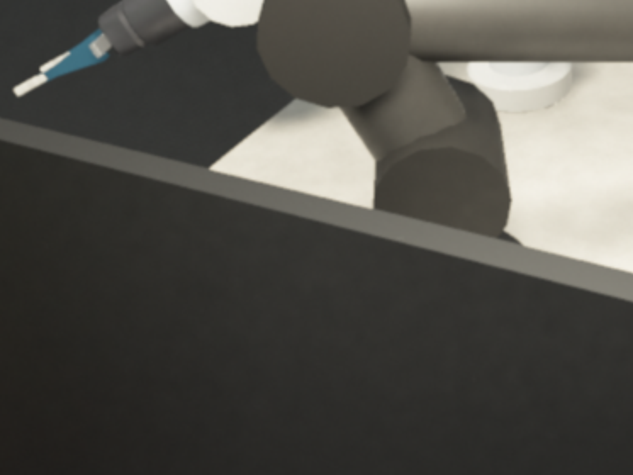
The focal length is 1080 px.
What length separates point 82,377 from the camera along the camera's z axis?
805 millimetres

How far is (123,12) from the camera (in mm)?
1128

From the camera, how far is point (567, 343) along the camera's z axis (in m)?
0.51

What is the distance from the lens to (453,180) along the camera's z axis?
0.80 metres

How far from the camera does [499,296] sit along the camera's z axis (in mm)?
519

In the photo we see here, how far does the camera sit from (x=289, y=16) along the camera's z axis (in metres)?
0.73

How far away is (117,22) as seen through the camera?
3.700ft

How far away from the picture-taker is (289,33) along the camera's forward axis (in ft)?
2.43
